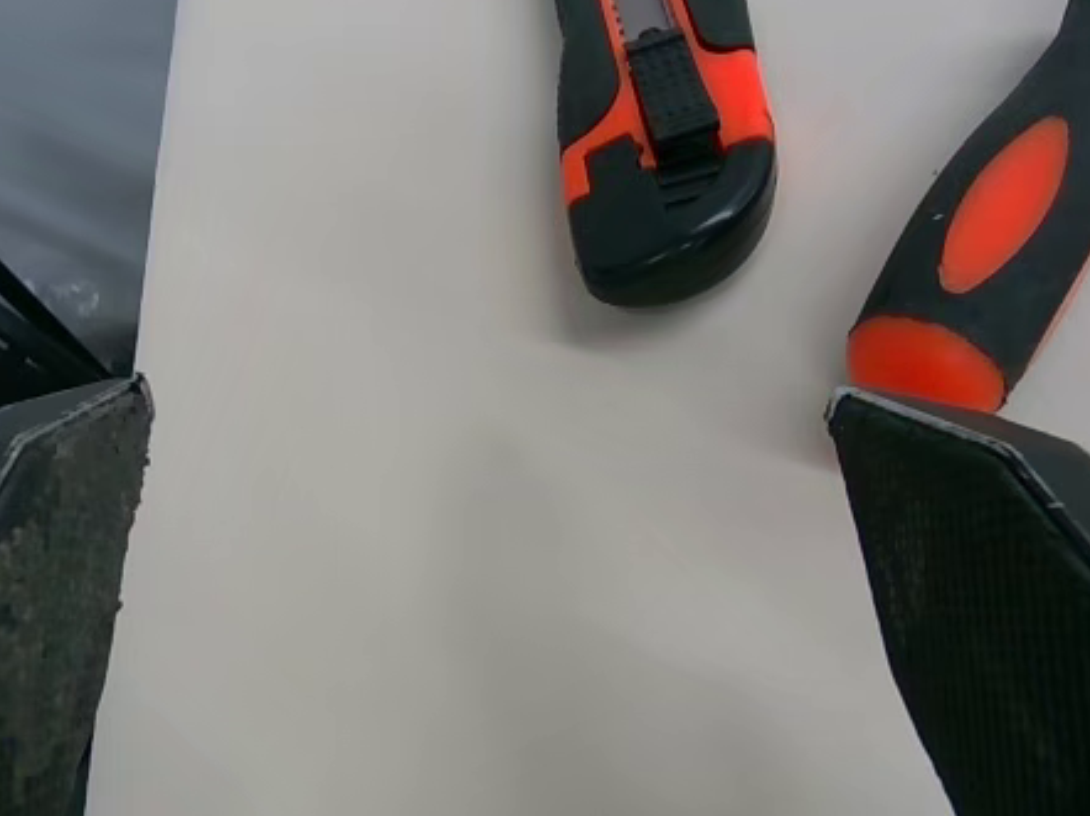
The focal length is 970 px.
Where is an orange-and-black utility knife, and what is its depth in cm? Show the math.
Position in the image: (664, 122)
Opposite edges: (559, 90), (758, 74)
Span in the image = √((758 - 559)² + (90 - 74)²) = 200 px
Real span ≈ 3.8 cm
Depth = focal length × real span / span in the image = 970 × 3.8 / 200 = 18.4 cm
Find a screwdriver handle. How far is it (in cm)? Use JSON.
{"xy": [990, 262], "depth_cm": 13.7}
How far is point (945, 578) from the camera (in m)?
0.08
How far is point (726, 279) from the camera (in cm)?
16.6
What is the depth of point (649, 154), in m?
0.17
